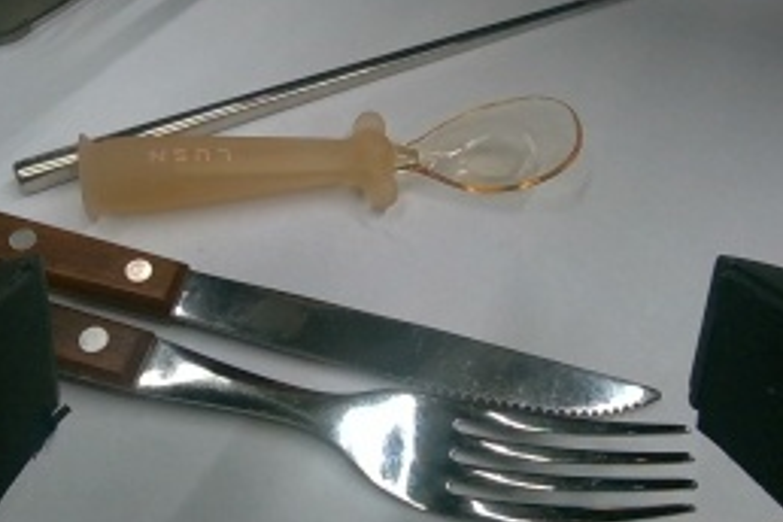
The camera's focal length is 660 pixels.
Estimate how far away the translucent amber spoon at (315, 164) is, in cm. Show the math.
Real size ≈ 14.0 cm
Edge pixels: (84, 186), (579, 141)
Size in the image = √((579 - 84)² + (186 - 141)²) = 497 px
Distance = focal length × real size / size in the image = 660 × 14.0 / 497 = 18.6 cm
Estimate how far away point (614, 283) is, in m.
0.163
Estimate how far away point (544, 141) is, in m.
0.194
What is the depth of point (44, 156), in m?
0.167
